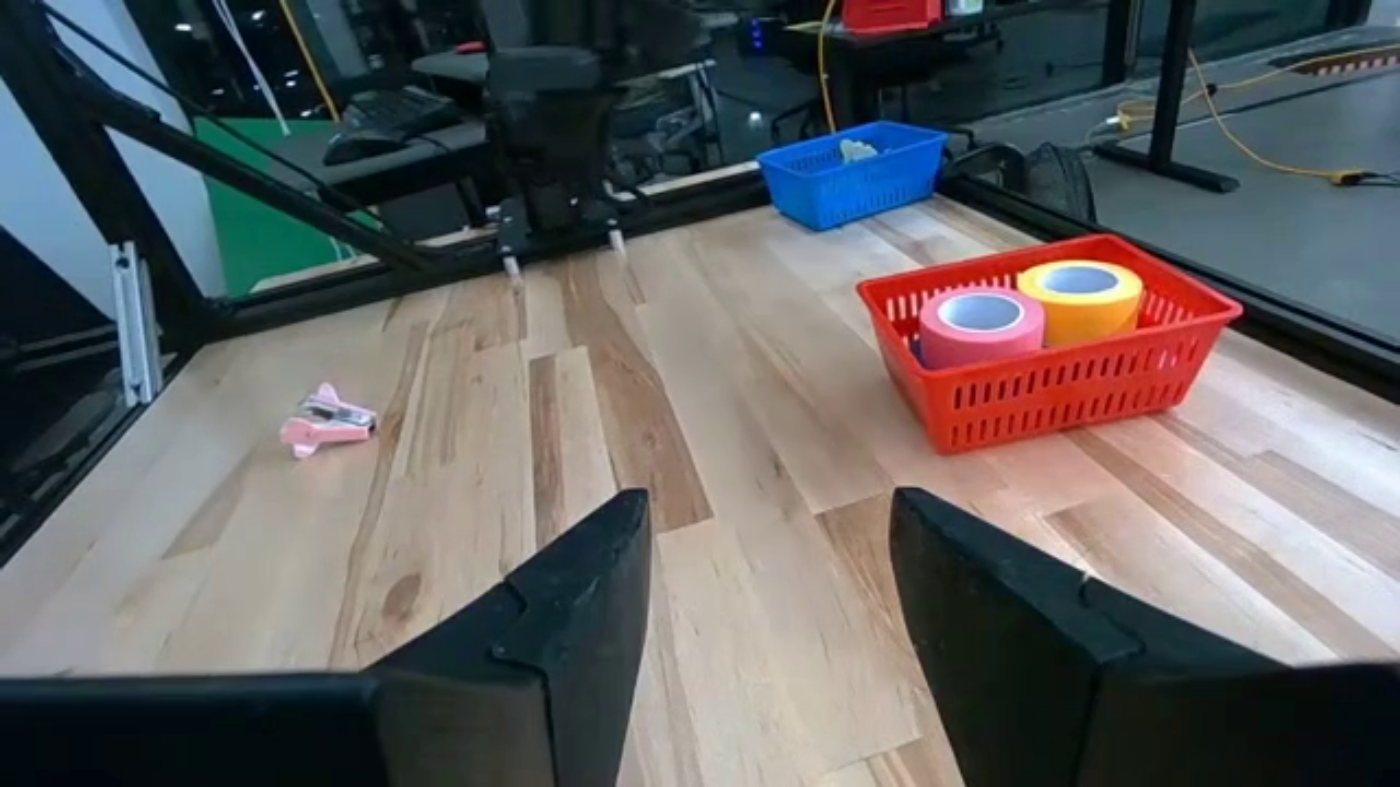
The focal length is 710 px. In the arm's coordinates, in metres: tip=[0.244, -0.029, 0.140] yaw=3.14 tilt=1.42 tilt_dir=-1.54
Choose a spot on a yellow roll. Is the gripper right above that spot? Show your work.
Yellow roll: pixel (1086, 291)
Spot straight below the gripper: below the image
Error right in the image ≈ 0.172 m
Error up in the image ≈ 0.267 m
Image right, in the arm's axes = (cos(yaw), sin(yaw)) = (cos(3.14), sin(3.14)) = (-1.000, 0.002)
Image up, in the arm's axes = (-sin(yaw), cos(yaw)) = (-0.002, -1.000)
Move = error right × image right + error up × image up = 0.172 × (-1.000, 0.002) + 0.267 × (-0.002, -1.000) = (-0.173, -0.267) m
New position = tip + move = (0.244, -0.029) + (-0.173, -0.267) = (0.071, -0.296) m
Length of the move = √((-0.173)² + (-0.267)²) = 0.318 m
Lined up (within 0.02 m)? 0.318 ≥ 0.02, so no
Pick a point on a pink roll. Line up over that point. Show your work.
Pink roll: pixel (978, 320)
Spot straight below the gripper: below the image
Error right in the image ≈ 0.111 m
Error up in the image ≈ 0.250 m
Image right, in the arm's axes = (cos(yaw), sin(yaw)) = (cos(3.14), sin(3.14)) = (-1.000, 0.002)
Image up, in the arm's axes = (-sin(yaw), cos(yaw)) = (-0.002, -1.000)
Move = error right × image right + error up × image up = 0.111 × (-1.000, 0.002) + 0.250 × (-0.002, -1.000) = (-0.112, -0.250) m
New position = tip + move = (0.244, -0.029) + (-0.112, -0.250) = (0.132, -0.279) m
Length of the move = √((-0.112)² + (-0.250)²) = 0.274 m
Lined up to begin with (within 0.02 m)? 0.274 ≥ 0.02, so no
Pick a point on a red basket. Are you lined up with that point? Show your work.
Red basket: pixel (989, 403)
Spot straight below the gripper: below the image
Error right in the image ≈ 0.102 m
Error up in the image ≈ 0.207 m
Image right, in the arm's axes = (cos(yaw), sin(yaw)) = (cos(3.14), sin(3.14)) = (-1.000, 0.002)
Image up, in the arm's axes = (-sin(yaw), cos(yaw)) = (-0.002, -1.000)
Move = error right × image right + error up × image up = 0.102 × (-1.000, 0.002) + 0.207 × (-0.002, -1.000) = (-0.102, -0.207) m
New position = tip + move = (0.244, -0.029) + (-0.102, -0.207) = (0.142, -0.236) m
Length of the move = √((-0.102)² + (-0.207)²) = 0.231 m
Lined up (within 0.02 m)? 0.231 ≥ 0.02, so no
